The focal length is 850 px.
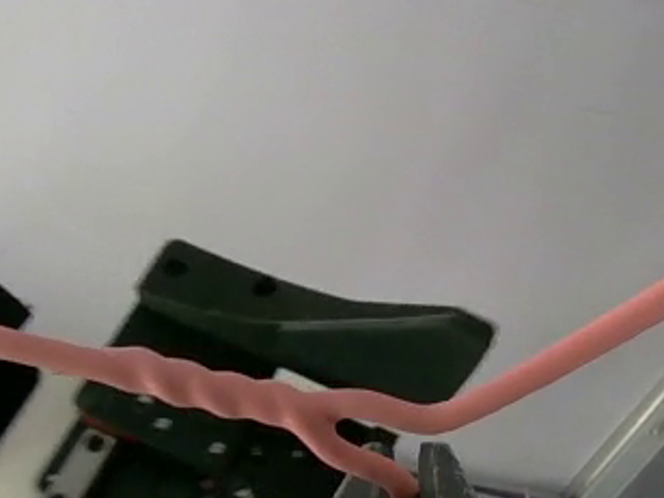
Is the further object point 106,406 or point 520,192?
point 520,192

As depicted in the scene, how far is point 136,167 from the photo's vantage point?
23.04 inches

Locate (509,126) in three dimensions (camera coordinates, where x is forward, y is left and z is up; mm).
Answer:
(559, -118, 81)

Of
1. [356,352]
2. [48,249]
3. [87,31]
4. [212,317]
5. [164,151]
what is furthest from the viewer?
[48,249]

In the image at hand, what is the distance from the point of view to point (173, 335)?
0.831 feet

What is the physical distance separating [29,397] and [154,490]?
4.5 cm

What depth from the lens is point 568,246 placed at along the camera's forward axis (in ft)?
2.029

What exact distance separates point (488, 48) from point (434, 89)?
4.2 cm

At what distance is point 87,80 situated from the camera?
0.550m

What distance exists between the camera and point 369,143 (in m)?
0.570

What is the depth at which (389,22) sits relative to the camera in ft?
1.708

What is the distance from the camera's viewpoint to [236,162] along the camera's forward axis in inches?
22.92

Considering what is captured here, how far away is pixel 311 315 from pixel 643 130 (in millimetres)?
409

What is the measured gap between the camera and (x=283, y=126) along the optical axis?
0.565m

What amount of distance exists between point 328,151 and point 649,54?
0.215 meters

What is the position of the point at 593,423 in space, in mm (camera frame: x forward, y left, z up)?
(737, -238, -158)

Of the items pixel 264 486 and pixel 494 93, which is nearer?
pixel 264 486
